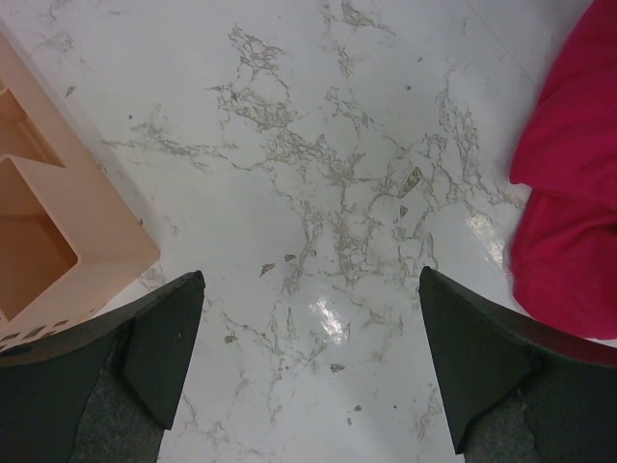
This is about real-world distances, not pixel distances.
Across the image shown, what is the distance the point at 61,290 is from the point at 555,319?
1.038 ft

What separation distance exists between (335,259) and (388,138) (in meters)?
0.099

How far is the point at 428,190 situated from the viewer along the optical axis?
27.8 centimetres

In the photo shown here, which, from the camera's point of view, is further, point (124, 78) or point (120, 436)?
point (124, 78)

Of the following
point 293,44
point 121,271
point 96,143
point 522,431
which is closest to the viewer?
point 522,431

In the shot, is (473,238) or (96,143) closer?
(473,238)

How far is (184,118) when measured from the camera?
0.304 m

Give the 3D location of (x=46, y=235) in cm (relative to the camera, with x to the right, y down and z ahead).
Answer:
(-21.2, 0.2, 29.7)

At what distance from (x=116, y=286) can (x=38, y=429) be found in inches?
9.97

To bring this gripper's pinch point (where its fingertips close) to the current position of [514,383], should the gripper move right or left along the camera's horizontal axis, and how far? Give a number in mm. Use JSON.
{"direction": "right", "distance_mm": 44}

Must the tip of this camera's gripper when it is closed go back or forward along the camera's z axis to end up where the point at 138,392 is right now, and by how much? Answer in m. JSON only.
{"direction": "back", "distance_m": 0.055}

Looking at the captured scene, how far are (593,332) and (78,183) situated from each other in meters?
0.364

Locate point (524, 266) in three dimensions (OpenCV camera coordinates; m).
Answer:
(0.143, 0.023, 0.255)

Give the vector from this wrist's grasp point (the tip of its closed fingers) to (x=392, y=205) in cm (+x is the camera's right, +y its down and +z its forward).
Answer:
(6.0, -3.8, 13.1)

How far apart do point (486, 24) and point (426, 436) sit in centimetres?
30.5

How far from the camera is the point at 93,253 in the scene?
0.227 meters

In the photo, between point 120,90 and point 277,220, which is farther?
point 120,90

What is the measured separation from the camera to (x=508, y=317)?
95mm

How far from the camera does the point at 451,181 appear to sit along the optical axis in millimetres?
276

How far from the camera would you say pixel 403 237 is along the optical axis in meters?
0.279

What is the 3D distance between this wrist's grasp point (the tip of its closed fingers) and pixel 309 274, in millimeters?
139

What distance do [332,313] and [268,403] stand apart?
3.38 inches

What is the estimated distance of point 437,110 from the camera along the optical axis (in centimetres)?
27.8

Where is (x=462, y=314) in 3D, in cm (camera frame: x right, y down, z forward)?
(4.2, 2.3, 10.7)

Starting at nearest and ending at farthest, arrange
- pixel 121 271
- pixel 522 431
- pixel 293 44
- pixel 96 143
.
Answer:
pixel 522 431 < pixel 121 271 < pixel 293 44 < pixel 96 143

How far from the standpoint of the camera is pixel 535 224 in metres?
0.259

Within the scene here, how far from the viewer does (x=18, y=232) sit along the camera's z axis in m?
0.272
